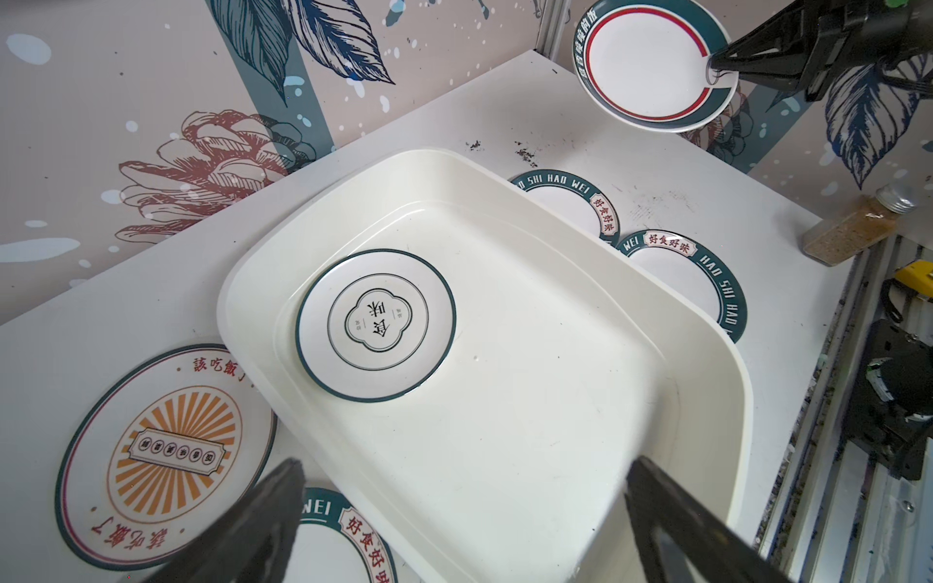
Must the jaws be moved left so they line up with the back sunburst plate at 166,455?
Yep.
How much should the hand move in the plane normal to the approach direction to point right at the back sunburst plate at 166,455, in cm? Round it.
left by 28 / down by 19
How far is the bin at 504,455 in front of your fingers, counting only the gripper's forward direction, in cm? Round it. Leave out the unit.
17
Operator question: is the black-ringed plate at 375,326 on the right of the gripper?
Nope.
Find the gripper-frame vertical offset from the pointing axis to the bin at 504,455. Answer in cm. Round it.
down by 21
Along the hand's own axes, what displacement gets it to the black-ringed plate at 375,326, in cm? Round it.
left by 10 / down by 13 / forward by 27
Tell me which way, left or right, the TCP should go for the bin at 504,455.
right
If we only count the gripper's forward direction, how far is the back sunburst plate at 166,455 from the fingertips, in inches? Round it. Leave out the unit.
6
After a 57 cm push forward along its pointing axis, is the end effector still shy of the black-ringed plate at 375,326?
Nope.
